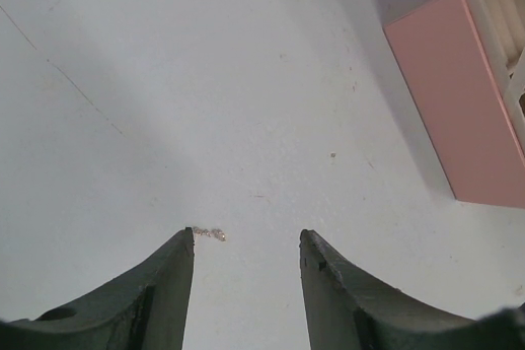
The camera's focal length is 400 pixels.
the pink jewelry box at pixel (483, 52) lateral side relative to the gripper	Right
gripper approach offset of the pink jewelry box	6.3 inches
